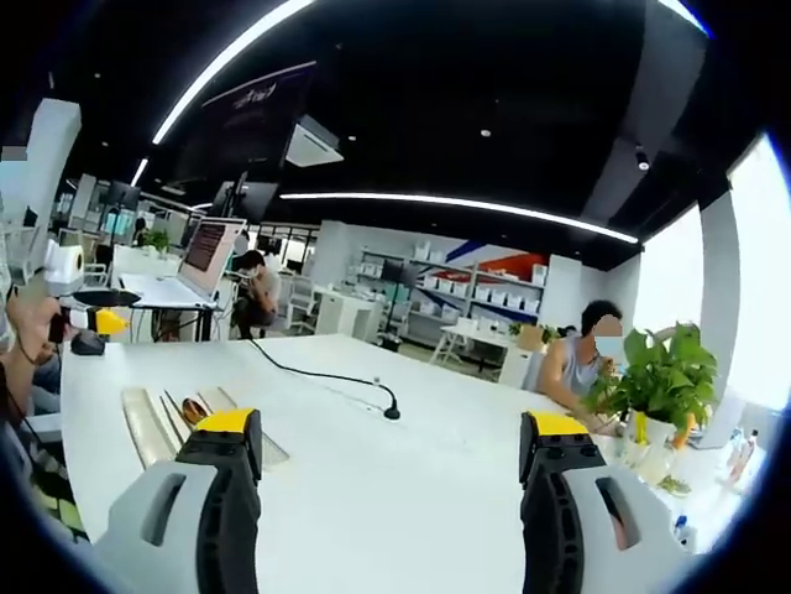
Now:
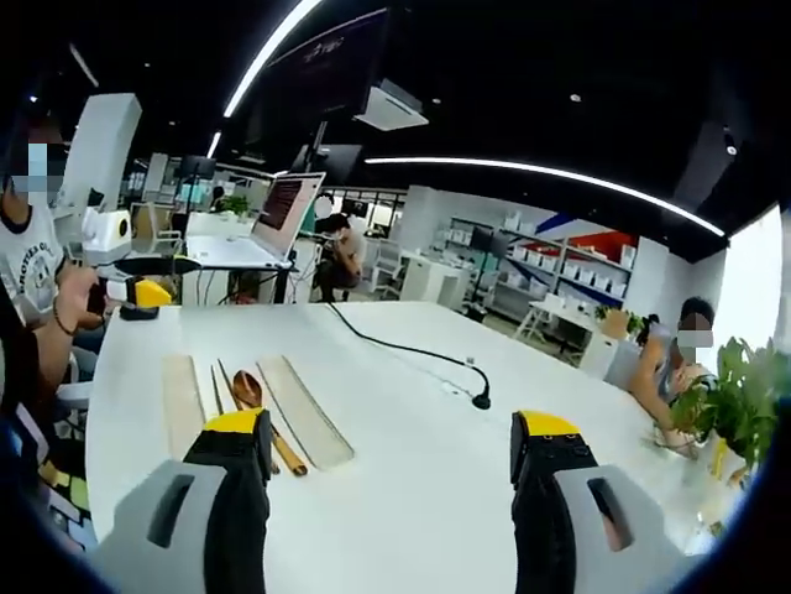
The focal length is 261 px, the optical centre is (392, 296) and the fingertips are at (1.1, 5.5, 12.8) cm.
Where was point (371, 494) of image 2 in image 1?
[311, 492]
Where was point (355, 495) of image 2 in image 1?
[299, 494]
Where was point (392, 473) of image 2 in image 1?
[325, 474]
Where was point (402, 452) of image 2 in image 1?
[330, 457]
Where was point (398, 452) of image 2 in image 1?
[327, 457]
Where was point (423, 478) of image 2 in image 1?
[351, 475]
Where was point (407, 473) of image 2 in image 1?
[337, 473]
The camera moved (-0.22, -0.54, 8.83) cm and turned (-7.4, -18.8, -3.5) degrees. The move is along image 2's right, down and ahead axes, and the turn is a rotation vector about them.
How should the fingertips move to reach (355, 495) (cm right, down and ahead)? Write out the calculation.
Same point in image 1: (299, 494)
Lens distortion: large, but it has little effect on this depth
Corrected for the turn = (299, 494) rotated by (7.4, 18.8, 3.5) degrees = (383, 433)
Shift in y = 433 - 495 = -62 px
Pixels from centre = 433 - 296 = 137 px
Depth = (focal length * move down - pixels from centre * move ahead) / shift = (261 * (-0.54) - 137 * 8.83) / (-62) = (-140.94 - 1209.71) / (-62) = -1350.65 / (-62) = 21.8 cm
Right of the camera ≈ -4.0 cm
Down from the camera ≈ 21.3 cm
Offset = (right, down, depth) - fingertips = (-4.0, 21.3, 21.8) - (1.1, 5.5, 12.8) = (-5.1, 15.8, 9.0) cm
Is that point where the fingertips would close? no
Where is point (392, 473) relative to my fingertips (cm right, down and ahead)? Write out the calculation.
Same point in image 1: (325, 474)
Lens distortion: too large to triangulate
Depth ≈ 25.1 cm
Right of the camera ≈ -0.1 cm
Down from the camera ≈ 20.3 cm
Offset = (right, down, depth) - fingertips = (-0.1, 20.3, 25.1) - (1.1, 5.5, 12.8) = (-1.2, 14.8, 12.3) cm
Is that point where the fingertips would close? no
